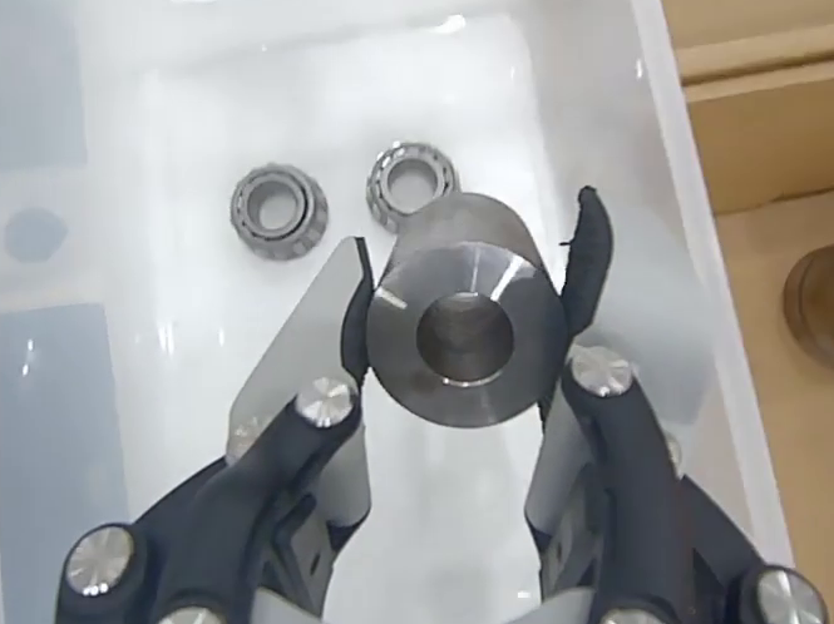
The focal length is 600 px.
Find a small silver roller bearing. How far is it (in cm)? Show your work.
Location: (276, 209)
Endpoints: (231, 212), (327, 212)
Size in pixels = 327 − 231 = 96 px
True size ≈ 3.7 cm
Depth = focal length × true size / size in pixels = 600 × 3.7 / 96 = 23.1 cm
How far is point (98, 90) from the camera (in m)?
0.256
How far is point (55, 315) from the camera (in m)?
0.185
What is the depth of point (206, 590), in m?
0.064
